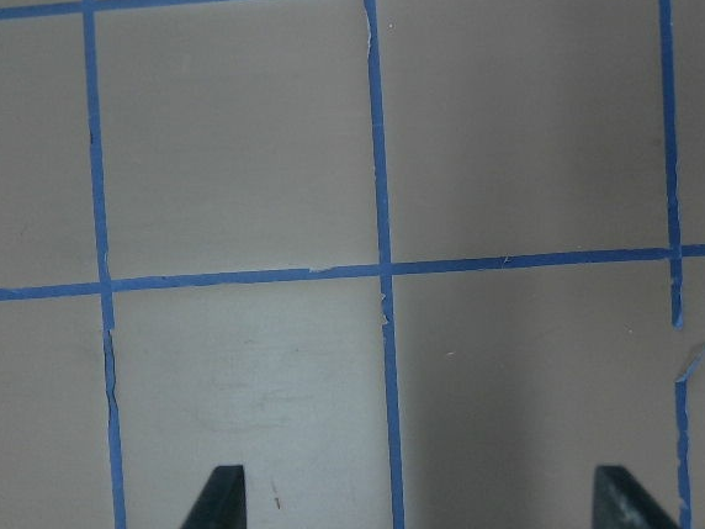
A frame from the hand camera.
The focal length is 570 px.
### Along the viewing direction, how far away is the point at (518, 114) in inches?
18.8

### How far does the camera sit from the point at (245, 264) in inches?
19.3

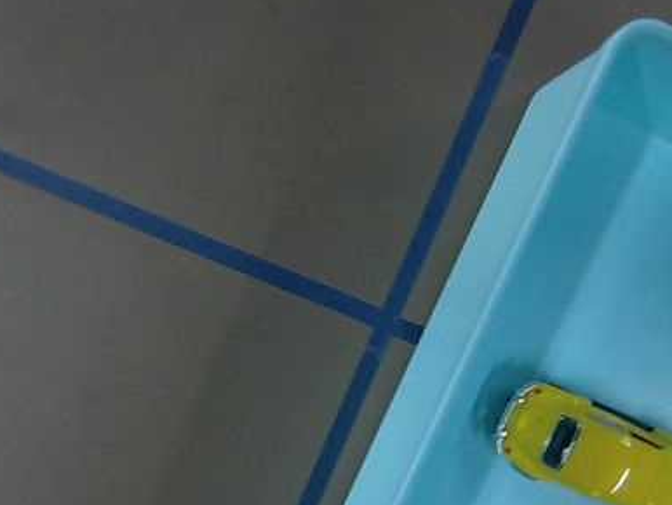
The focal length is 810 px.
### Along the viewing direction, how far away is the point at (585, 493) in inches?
15.0

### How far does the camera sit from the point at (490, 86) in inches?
15.5

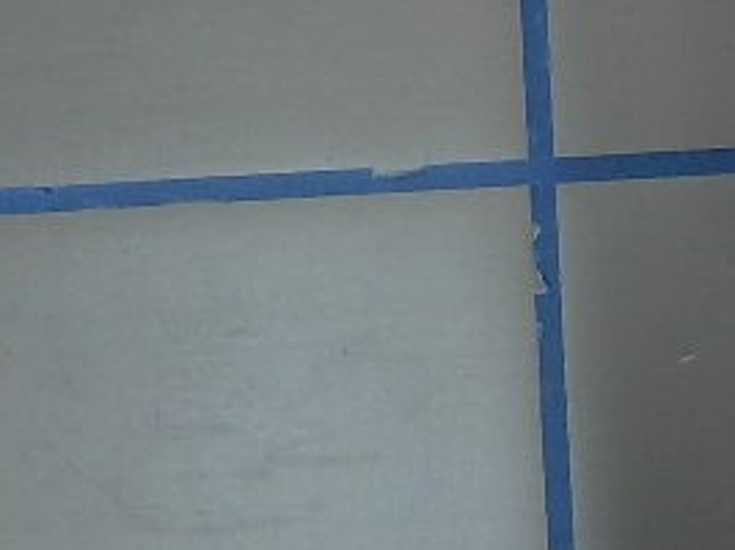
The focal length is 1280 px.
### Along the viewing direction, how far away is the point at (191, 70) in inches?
19.4

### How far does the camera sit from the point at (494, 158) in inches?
19.0

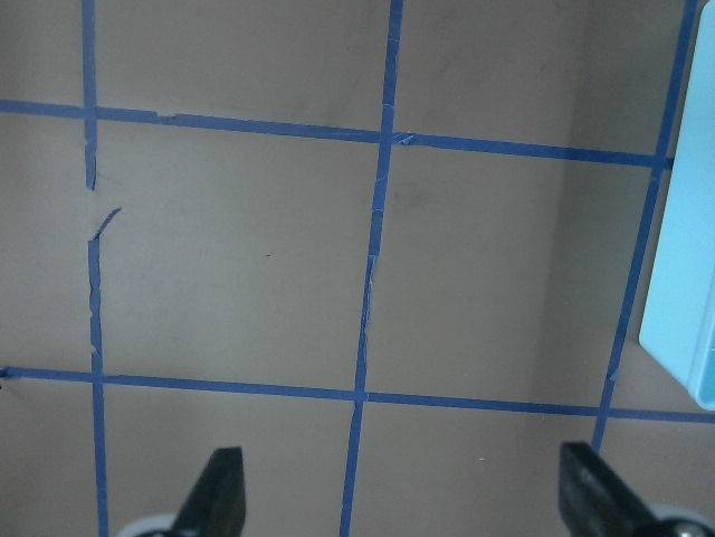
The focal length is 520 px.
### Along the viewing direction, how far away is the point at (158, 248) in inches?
18.0

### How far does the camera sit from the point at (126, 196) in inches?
17.5

